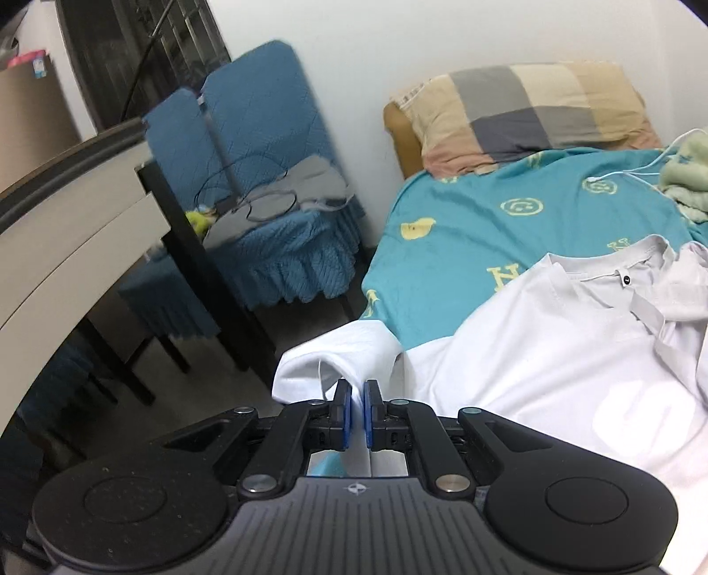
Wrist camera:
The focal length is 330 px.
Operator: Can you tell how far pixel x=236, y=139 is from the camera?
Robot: 37.7 in
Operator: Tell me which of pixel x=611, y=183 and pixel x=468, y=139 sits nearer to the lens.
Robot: Pixel x=611, y=183
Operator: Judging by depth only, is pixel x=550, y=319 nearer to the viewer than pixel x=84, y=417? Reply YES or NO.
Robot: YES
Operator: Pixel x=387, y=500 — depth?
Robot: 2.2 in
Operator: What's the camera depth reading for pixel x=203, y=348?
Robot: 48.0 in
